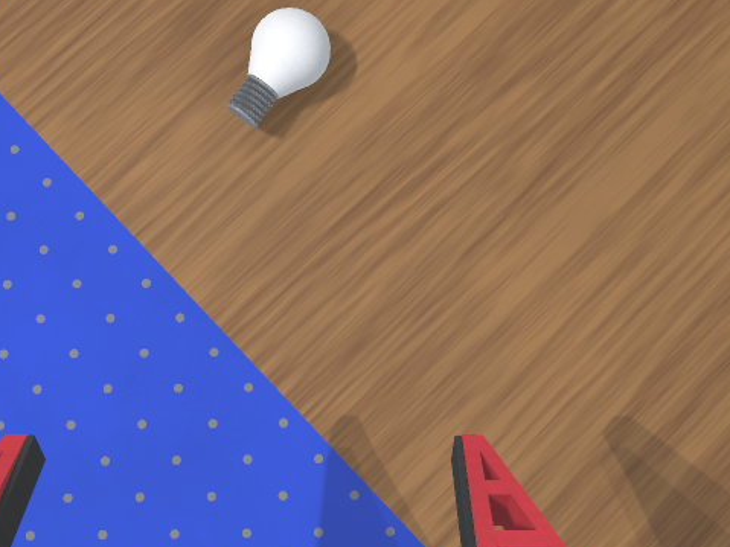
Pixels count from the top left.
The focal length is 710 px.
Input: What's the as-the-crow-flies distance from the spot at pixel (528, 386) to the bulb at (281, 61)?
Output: 0.126 m
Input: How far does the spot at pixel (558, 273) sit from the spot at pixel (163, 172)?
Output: 0.132 m
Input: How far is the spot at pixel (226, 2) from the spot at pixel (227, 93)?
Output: 0.032 m
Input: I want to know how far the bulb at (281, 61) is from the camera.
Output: 0.211 m
